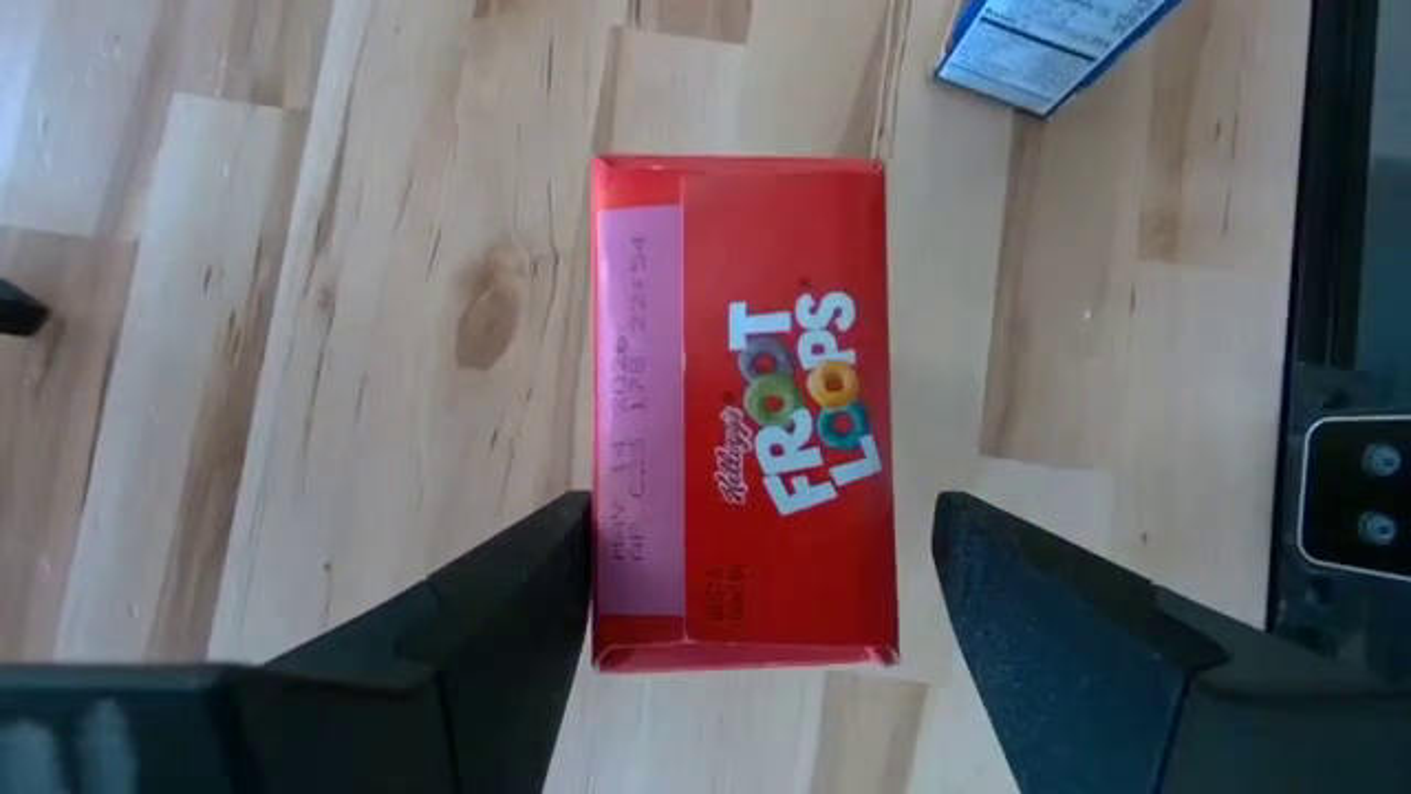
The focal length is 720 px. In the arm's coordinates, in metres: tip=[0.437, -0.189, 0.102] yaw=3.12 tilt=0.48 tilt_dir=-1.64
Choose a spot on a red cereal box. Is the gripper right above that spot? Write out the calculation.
Red cereal box: pixel (739, 409)
Where the gripper would land: (776, 528)
Offset right in the picture ~ -0.007 m
Offset up in the picture ~ 0.016 m
Picture right, in the arm's axes = (cos(yaw), sin(yaw)) = (cos(3.12), sin(3.12)) = (-1.000, 0.022)
Picture up, in the arm's axes = (-sin(yaw), cos(yaw)) = (-0.022, -1.000)
Move = offset right * picture right + offset up * picture up = -0.007 * (-1.000, 0.022) + 0.016 * (-0.022, -1.000) = (0.007, -0.016) m
Target = tip + move = (0.437, -0.189) + (0.007, -0.016) = (0.444, -0.205) m
Distance to move = sqrt(0.007**2 + (-0.016)**2) = 0.017 m
Lined up (within 0.02 m)? 0.017 < 0.02, so yes
